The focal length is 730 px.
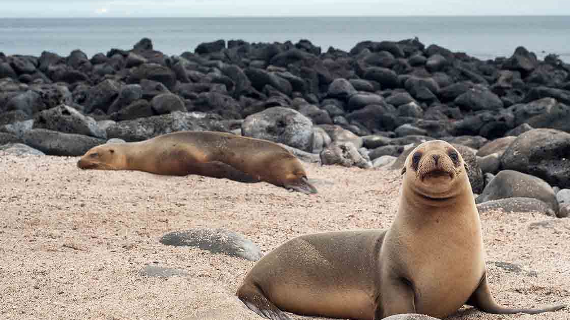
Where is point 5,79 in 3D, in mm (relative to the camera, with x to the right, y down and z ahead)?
(-9308, -2685, 24150)

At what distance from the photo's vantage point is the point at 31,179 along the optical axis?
8007 millimetres

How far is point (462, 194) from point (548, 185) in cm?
463

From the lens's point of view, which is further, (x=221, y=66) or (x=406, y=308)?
(x=221, y=66)

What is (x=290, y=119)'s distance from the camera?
488 inches

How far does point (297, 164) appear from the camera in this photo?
28.4 ft

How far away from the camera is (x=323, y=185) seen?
898cm

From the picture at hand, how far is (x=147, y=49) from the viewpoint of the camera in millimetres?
34648

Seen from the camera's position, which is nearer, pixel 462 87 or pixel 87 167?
pixel 87 167

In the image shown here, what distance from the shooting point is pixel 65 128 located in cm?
1202

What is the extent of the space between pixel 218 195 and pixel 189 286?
332 cm

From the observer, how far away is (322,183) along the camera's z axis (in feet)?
29.8

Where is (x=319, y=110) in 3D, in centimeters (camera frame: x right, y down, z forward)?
(84, -122, 1782)

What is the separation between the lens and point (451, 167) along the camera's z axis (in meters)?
3.81

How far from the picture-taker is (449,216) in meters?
3.91

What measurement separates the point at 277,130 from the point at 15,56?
22.7m

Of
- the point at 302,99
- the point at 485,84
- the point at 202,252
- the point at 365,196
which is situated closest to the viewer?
the point at 202,252

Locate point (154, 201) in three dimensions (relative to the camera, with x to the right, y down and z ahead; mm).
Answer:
(-1288, 409, 7163)

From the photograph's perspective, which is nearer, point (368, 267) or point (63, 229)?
point (368, 267)

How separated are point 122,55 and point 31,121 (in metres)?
18.5

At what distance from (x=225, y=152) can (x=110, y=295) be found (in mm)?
4770

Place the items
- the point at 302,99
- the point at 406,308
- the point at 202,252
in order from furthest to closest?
the point at 302,99 > the point at 202,252 > the point at 406,308

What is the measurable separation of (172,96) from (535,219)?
9709 mm
